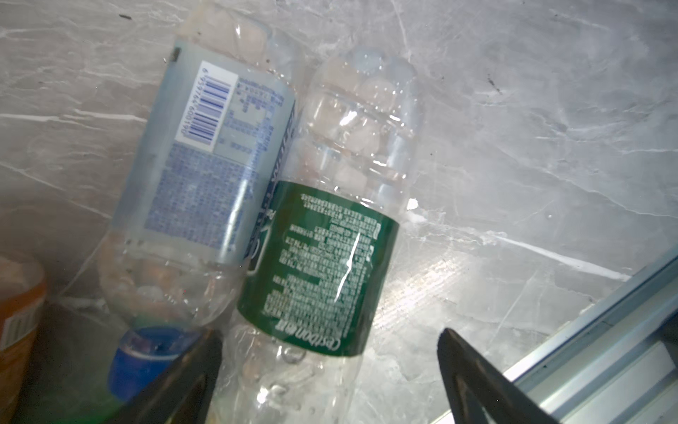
- In a left-right mirrored copy of the photo, which side of the green-labelled bottle at column 330, row 249 is the blue-labelled bottle at column 206, row 164 on, right or left?
- Right
- If the left and right halves of the photo were swapped, would the blue-labelled bottle at column 206, row 164 end up in the right half?
- Yes
